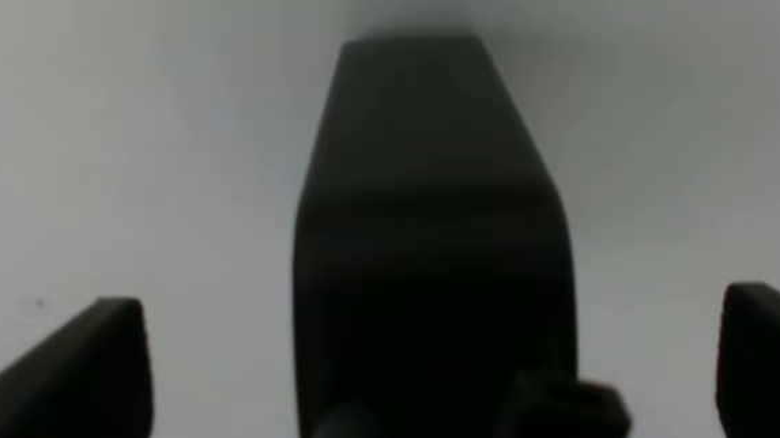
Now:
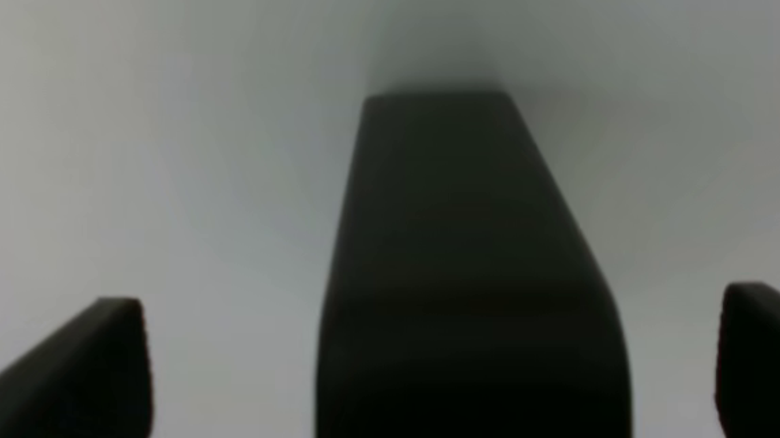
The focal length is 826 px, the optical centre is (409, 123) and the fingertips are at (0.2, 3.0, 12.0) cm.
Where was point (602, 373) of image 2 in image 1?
[545, 258]
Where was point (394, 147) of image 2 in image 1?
[367, 87]
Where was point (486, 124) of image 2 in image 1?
[458, 65]
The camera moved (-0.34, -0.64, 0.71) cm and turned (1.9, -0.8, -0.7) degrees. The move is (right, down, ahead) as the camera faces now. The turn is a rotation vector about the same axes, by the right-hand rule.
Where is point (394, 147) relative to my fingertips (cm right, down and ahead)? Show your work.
In image 1: (367, 87)
Lens distortion: small
With the camera's turn undone = (367, 87) rotated by (-1.9, 0.8, 0.7) degrees = (379, 114)
Parallax in y = 114 - 147 = -33 px
Pixels from centre = 114 - 123 = -9 px
Depth = (focal length * move down - pixels from centre * move ahead) / parallax = (826 * (-0.64) - (-9) * 0.71) / (-33) = (-528.64 - (-6.39)) / (-33) = -522.25 / (-33) = 15.8 cm
Right of the camera = (x - centre x) * depth / focal length = (394 - 409) * 15.8 / 826 = -0.3 cm
Down from the camera = (y - centre y) * depth / focal length = (147 - 123) * 15.8 / 826 = 0.5 cm
Offset = (right, down, depth) - fingertips = (-0.3, 0.5, 15.8) - (0.2, 3.0, 12.0) = (-0.5, -2.5, 3.8) cm
Between the fingers? no
